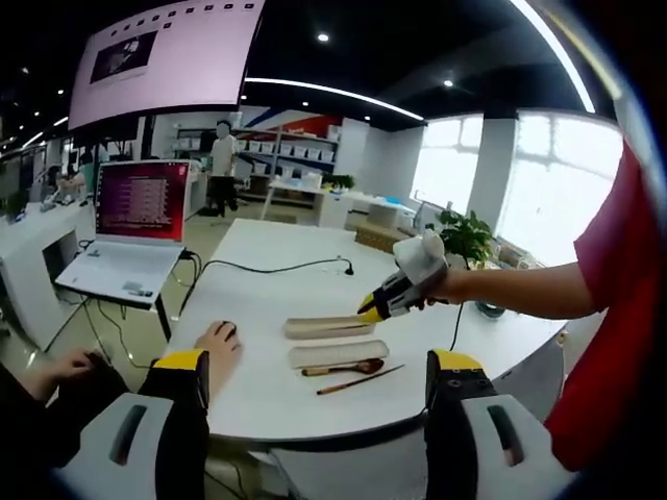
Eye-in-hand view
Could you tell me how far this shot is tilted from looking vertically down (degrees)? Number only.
69
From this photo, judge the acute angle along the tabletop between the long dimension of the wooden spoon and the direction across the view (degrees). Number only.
9
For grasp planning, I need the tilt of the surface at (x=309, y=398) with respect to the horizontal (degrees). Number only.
0
